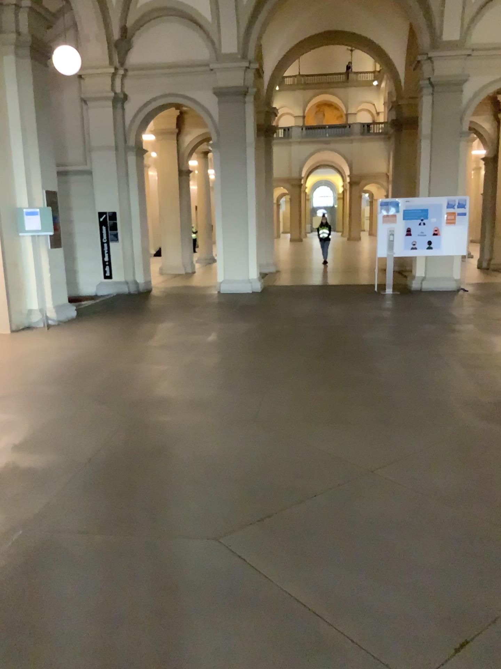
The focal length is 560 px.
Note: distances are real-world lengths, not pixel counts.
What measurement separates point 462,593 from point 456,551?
12.2 inches

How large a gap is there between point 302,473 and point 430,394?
74.9 inches

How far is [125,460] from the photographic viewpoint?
3648 millimetres

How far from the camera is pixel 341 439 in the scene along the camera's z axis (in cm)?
394

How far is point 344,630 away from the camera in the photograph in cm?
211

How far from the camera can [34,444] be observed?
3.93 meters

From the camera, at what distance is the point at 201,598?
7.54ft

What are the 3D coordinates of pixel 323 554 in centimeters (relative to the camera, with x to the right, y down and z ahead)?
(34, 105, 258)

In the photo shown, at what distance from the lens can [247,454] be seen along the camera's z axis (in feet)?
12.2

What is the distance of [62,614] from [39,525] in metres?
0.75

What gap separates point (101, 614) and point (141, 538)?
53 cm

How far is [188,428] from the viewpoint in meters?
4.18

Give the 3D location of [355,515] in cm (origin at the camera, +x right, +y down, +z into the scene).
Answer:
(55, 98, 293)

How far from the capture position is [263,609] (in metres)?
2.23

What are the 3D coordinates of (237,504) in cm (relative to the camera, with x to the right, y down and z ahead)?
(-7, 97, 306)

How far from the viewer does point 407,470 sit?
3.44 meters
